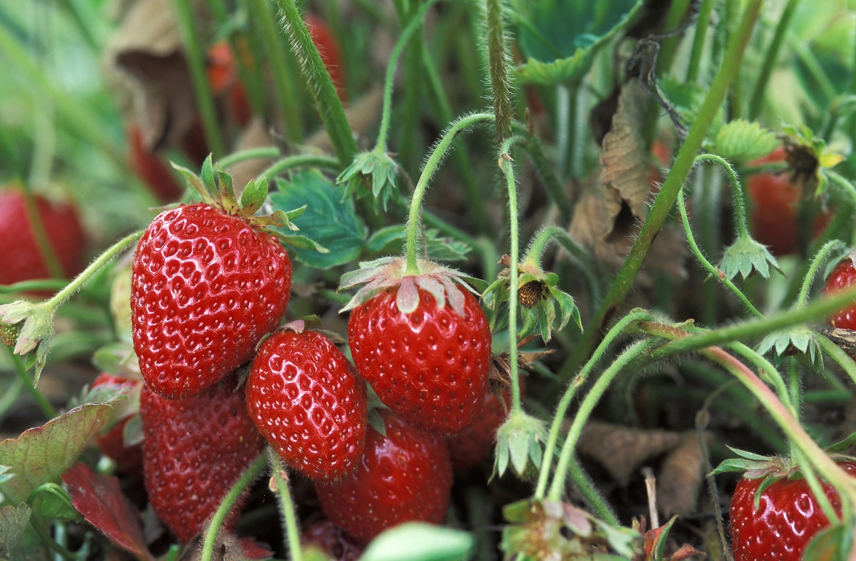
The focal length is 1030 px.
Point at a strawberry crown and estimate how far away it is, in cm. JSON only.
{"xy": [406, 283], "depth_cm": 17.7}
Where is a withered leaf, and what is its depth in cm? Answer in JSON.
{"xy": [623, 447], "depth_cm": 22.4}
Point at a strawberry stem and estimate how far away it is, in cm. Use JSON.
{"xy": [427, 176], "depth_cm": 18.2}
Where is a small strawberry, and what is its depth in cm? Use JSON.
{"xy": [206, 288], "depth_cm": 18.4}
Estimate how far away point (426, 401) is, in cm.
17.8
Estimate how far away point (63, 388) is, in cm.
27.8
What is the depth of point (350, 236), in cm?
21.3
